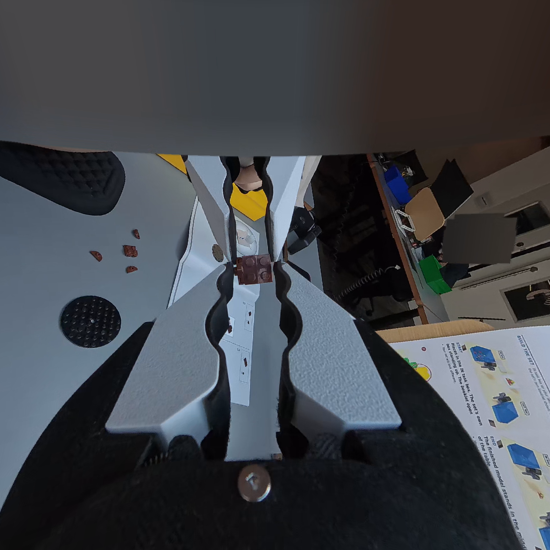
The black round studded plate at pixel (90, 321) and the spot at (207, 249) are 235mm apart.
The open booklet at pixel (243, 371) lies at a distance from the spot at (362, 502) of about 440mm.
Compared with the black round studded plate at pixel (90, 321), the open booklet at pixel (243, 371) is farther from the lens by 149mm.
